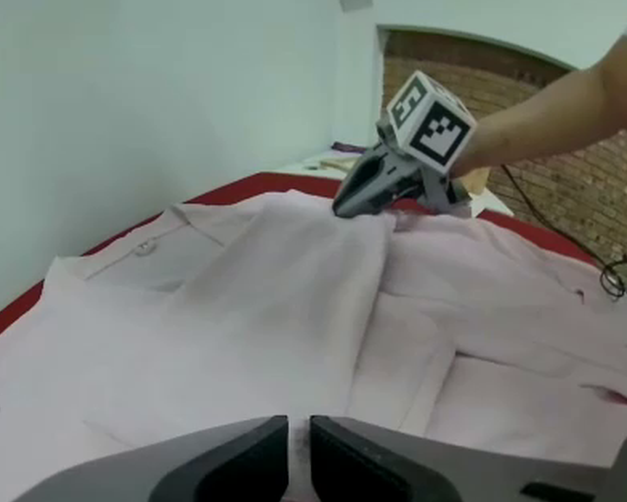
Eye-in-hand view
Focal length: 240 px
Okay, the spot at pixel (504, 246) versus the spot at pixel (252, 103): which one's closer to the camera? Going with the spot at pixel (504, 246).
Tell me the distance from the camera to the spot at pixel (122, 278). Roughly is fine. The spot at pixel (122, 278) sits about 0.20 m away.
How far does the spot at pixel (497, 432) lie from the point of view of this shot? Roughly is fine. That's 0.09 m.
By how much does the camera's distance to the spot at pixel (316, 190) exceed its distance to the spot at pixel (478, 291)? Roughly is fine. 0.29 m.
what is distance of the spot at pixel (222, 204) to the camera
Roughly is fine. The spot at pixel (222, 204) sits about 0.41 m away.
